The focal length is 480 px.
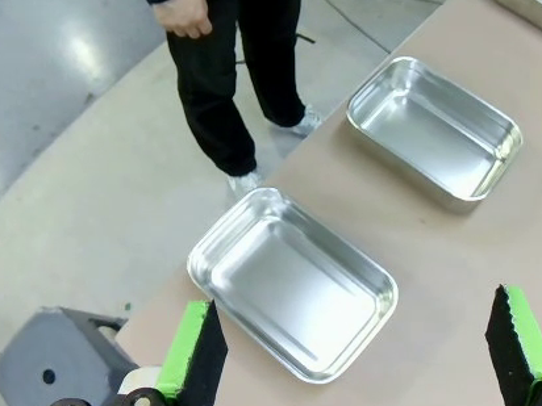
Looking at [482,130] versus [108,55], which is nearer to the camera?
[482,130]

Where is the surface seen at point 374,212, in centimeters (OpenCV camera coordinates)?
(11.5, 1.1, 52.4)

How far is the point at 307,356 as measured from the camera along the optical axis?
0.465m

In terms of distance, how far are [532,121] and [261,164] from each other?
1083 millimetres

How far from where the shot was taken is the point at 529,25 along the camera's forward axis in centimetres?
61.8

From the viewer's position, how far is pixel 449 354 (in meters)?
0.450

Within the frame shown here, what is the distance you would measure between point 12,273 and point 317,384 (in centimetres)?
147.9

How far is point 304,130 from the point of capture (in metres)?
1.590

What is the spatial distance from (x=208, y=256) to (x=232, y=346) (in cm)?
9.6

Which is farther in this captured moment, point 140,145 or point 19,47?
point 19,47

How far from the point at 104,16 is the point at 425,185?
194.3 cm

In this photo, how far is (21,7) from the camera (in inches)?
83.35

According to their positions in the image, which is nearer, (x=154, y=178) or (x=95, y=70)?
(x=154, y=178)

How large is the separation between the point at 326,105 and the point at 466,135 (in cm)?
115.0

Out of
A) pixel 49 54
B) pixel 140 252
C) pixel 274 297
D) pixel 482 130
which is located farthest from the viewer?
pixel 49 54

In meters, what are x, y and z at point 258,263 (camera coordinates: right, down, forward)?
(-0.014, 0.065, 0.512)

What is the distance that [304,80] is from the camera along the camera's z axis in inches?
67.59

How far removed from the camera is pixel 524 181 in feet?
1.700

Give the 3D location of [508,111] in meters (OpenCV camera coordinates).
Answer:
(0.308, -0.119, 0.560)

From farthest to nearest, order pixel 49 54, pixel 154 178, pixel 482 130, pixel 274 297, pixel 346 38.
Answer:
pixel 49 54, pixel 346 38, pixel 154 178, pixel 482 130, pixel 274 297

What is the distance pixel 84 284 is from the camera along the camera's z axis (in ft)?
4.890

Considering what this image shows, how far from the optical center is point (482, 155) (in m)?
0.536

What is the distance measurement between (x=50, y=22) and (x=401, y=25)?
1.621 metres
